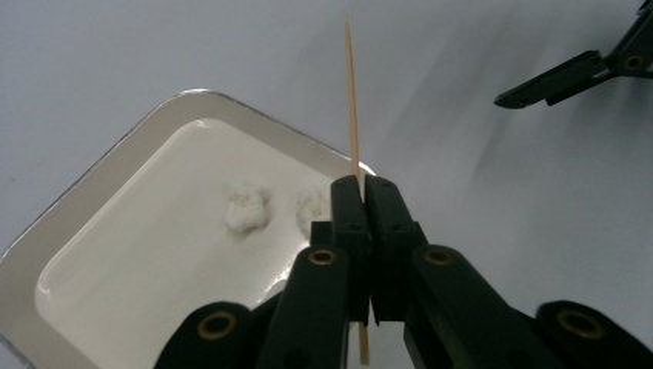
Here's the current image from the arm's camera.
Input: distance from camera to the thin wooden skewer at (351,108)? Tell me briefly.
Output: Estimated at 8.1 inches.
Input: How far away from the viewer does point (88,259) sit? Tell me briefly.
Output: The camera is 6.6 inches from point (88,259).
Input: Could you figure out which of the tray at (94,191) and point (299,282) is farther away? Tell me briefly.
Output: The tray at (94,191) is further away.
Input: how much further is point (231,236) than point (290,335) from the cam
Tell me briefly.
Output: Roughly 4.7 inches farther from the camera.
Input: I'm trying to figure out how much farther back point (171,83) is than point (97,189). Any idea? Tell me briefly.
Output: Close to 1.9 inches.
